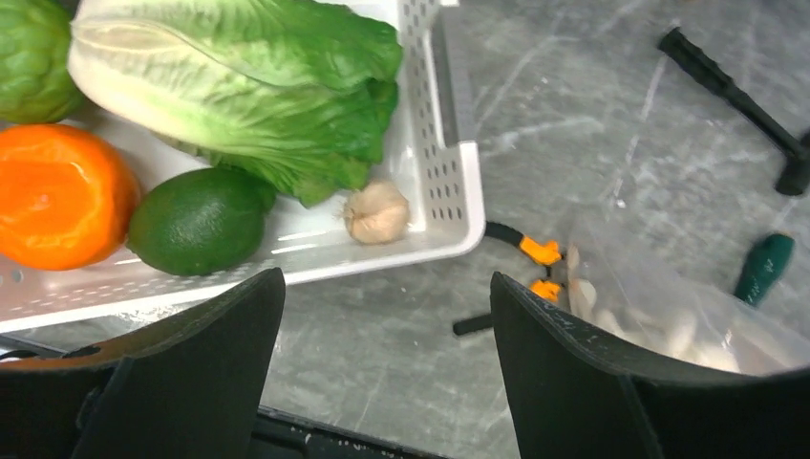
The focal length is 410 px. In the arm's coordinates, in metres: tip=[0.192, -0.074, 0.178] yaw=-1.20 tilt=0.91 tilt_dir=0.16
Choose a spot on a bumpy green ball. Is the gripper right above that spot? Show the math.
Bumpy green ball: pixel (40, 95)
Where the gripper would land: (354, 262)
Gap right in the image ≈ -0.166 m
Gap up in the image ≈ 0.089 m
Image right, in the arm's axes = (cos(yaw), sin(yaw)) = (cos(-1.20), sin(-1.20)) = (0.362, -0.932)
Image up, in the arm's axes = (-sin(yaw), cos(yaw)) = (0.932, 0.362)
Move = gap right * image right + gap up * image up = -0.166 * (0.362, -0.932) + 0.089 * (0.932, 0.362) = (0.023, 0.187) m
Target = tip + move = (0.192, -0.074) + (0.023, 0.187) = (0.215, 0.113) m
Length of the move = sqrt(0.023^2 + 0.187^2) = 0.188 m
Lined up (within 0.02 m)? 0.188 >= 0.02, so no
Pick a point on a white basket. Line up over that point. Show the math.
White basket: pixel (431, 148)
Where the gripper would land: (354, 262)
Gap right in the image ≈ 0.058 m
Gap up in the image ≈ 0.074 m
Image right, in the arm's axes = (cos(yaw), sin(yaw)) = (cos(-1.20), sin(-1.20)) = (0.362, -0.932)
Image up, in the arm's axes = (-sin(yaw), cos(yaw)) = (0.932, 0.362)
Move = gap right * image right + gap up * image up = 0.058 * (0.362, -0.932) + 0.074 * (0.932, 0.362) = (0.090, -0.027) m
Target = tip + move = (0.192, -0.074) + (0.090, -0.027) = (0.282, -0.101) m
Length of the move = sqrt(0.090^2 + (-0.027)^2) = 0.094 m
Lined up to begin with (within 0.02 m)? 0.094 >= 0.02, so no
